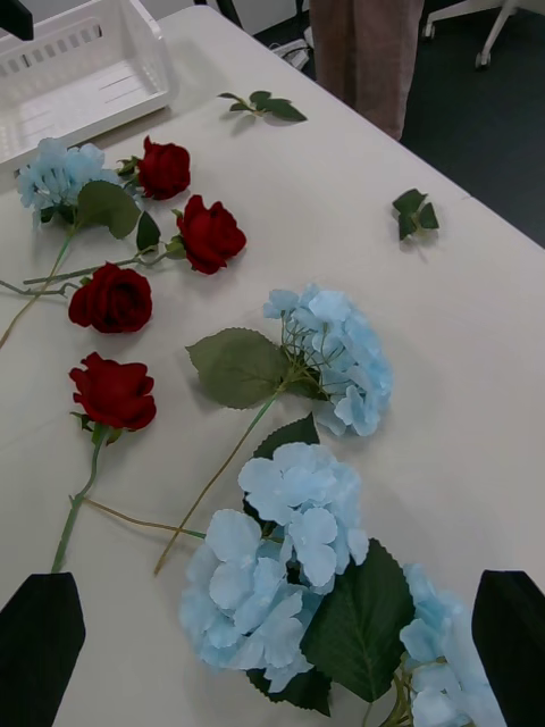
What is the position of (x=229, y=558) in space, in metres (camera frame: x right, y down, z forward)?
(-0.024, 0.127, 0.293)

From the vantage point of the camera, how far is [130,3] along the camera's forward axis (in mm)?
782

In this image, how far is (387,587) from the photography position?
0.305 m

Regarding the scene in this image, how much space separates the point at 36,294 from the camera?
613 millimetres

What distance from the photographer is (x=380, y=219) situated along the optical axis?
0.568 metres

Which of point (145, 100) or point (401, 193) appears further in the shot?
point (145, 100)

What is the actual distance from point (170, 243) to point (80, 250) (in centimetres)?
15.1

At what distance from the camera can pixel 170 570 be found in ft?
1.299

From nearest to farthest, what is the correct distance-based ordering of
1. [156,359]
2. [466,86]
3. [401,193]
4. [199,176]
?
[156,359]
[401,193]
[199,176]
[466,86]

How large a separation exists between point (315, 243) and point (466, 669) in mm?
459

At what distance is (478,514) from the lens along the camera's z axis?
0.375 meters

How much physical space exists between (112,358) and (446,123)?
6.130ft

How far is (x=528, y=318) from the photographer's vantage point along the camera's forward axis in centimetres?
45.9

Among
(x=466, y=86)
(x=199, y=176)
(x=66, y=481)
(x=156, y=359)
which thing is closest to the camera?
(x=66, y=481)

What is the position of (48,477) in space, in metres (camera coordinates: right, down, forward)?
(-0.229, 0.118, 0.465)

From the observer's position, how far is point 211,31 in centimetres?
94.1

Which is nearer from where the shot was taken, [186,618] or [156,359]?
[186,618]

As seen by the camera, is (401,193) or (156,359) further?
(401,193)

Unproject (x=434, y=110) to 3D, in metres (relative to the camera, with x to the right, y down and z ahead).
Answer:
(0.711, -1.081, 1.877)

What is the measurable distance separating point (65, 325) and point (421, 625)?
51.1 centimetres

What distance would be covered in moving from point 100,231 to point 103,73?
0.477 metres

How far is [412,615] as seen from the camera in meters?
0.298

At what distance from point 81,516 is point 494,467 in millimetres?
391
